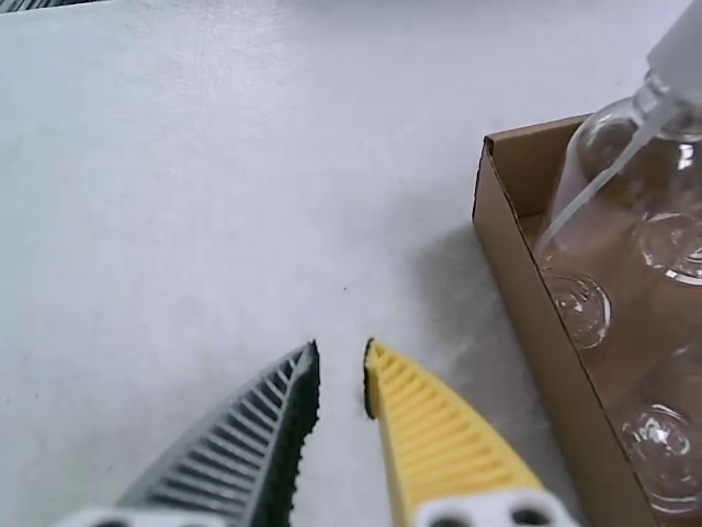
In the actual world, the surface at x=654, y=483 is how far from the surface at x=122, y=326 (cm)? 21.0
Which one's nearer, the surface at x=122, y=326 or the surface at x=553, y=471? surface at x=553, y=471
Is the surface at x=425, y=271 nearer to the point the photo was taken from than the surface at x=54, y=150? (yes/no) Yes
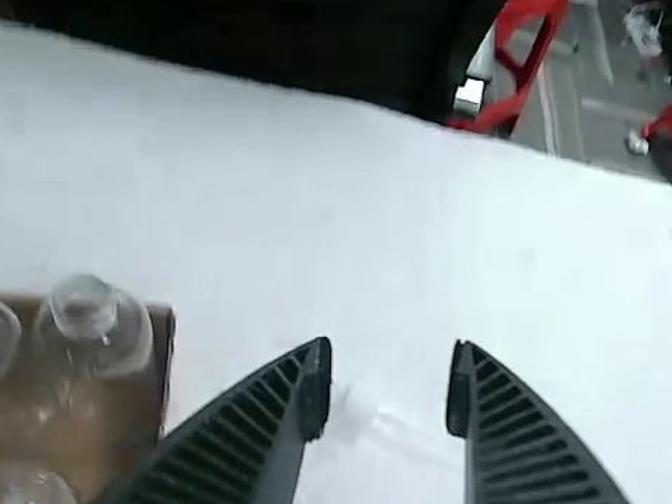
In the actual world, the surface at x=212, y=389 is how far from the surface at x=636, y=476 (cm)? 24.1
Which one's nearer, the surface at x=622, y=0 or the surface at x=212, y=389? surface at x=212, y=389
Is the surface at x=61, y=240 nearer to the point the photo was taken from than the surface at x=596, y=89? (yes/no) Yes
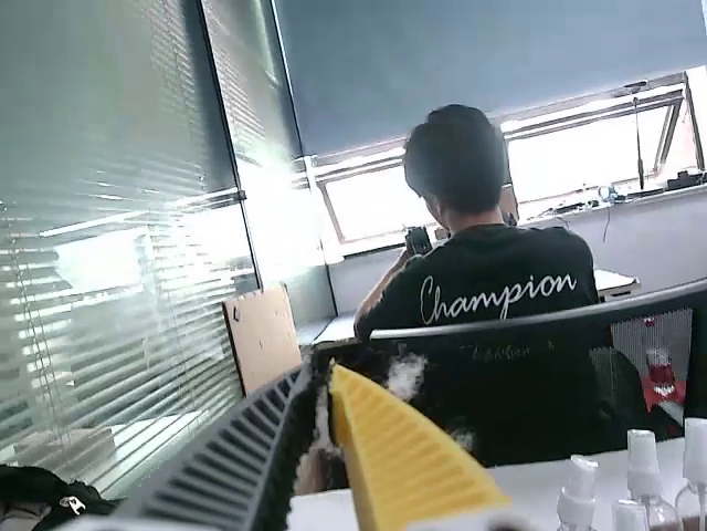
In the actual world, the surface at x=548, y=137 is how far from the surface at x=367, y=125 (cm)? 84.1
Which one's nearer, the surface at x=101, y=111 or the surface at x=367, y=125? surface at x=101, y=111
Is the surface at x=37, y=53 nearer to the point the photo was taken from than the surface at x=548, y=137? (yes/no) Yes
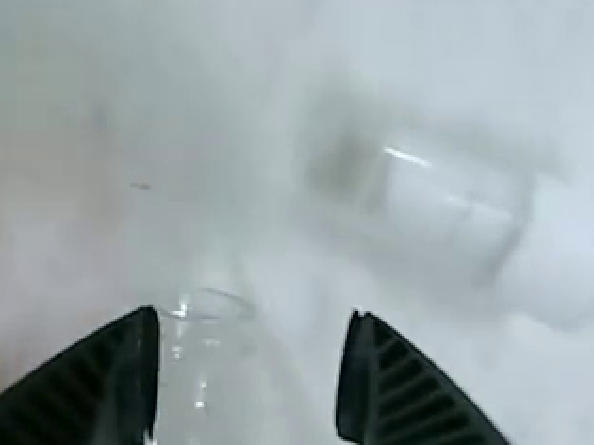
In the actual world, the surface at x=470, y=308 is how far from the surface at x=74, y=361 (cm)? 7.3
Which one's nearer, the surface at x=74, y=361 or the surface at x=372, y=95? surface at x=74, y=361
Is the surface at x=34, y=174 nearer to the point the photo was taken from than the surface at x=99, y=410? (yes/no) No
